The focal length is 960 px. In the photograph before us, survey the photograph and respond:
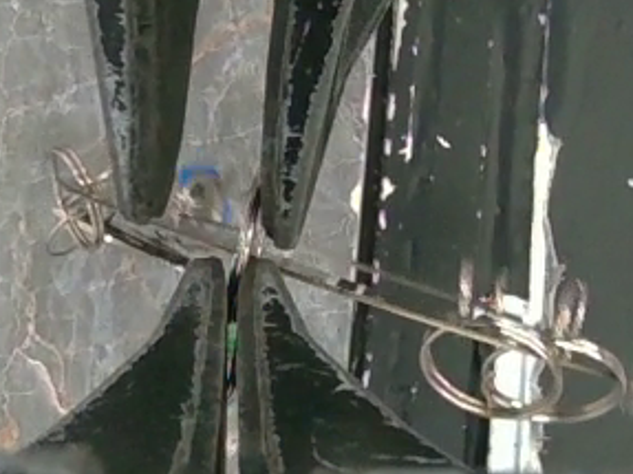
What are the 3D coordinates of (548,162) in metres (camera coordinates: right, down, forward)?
(0.088, -0.029, 0.373)

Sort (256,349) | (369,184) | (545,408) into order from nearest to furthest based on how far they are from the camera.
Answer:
(256,349)
(545,408)
(369,184)

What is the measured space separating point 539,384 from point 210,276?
10.04 inches

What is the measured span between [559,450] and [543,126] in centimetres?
12.1

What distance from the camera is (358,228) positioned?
1.256ft

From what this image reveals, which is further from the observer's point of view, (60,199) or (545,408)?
(60,199)

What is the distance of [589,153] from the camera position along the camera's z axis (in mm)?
372

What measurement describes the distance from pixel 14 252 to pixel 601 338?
0.236 m

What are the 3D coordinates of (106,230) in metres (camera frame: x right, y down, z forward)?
(-0.085, -0.003, 0.380)

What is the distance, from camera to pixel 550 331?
0.364 metres

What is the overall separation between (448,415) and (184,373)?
284 mm

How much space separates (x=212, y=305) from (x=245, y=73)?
0.934 ft

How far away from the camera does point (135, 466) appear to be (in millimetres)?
74

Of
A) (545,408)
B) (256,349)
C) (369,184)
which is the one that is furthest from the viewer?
(369,184)

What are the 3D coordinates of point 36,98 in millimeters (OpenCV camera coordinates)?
(-122, -60, 404)

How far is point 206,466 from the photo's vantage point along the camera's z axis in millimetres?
74

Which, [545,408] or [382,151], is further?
[382,151]

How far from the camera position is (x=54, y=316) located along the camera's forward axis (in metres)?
0.392

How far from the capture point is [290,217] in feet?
0.433

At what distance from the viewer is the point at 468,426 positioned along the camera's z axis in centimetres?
36.9

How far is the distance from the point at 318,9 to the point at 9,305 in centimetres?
31.6

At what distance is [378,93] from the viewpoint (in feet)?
1.271
